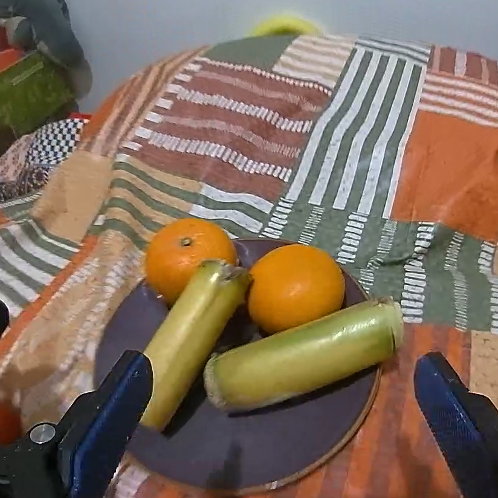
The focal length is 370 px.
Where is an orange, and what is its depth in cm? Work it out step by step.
Position in the image: (297, 281)
Edge pixels: (248, 301), (339, 268)
Size in the image = √((339 − 248)² + (301 − 268)²) = 97 px
Real size ≈ 6.0 cm
Distance from the camera = focal length × real size ÷ size in the image = 370 × 6.0 ÷ 97 = 22.9 cm
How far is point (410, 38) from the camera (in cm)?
97.2
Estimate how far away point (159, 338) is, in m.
0.204
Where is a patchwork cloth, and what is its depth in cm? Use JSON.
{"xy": [414, 161], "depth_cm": 33.6}
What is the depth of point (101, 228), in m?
0.330
